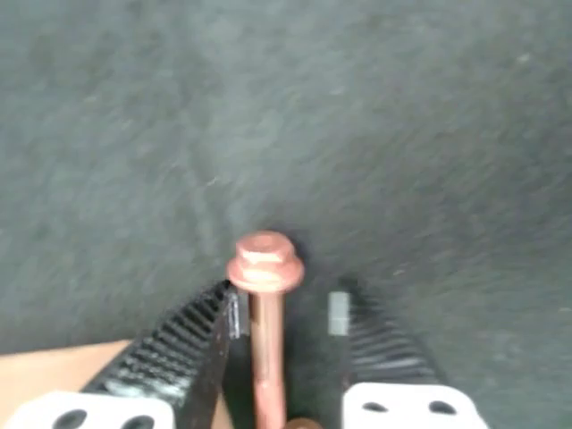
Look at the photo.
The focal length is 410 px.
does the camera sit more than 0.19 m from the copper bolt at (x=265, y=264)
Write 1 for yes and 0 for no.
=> 0
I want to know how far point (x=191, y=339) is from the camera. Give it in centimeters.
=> ~9.0 cm
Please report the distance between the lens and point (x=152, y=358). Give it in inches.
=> ~3.3 in
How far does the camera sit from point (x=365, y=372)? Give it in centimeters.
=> ~8.2 cm
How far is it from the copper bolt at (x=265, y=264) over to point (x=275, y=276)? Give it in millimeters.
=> ~4 mm
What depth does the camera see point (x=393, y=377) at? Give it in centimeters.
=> ~8.0 cm
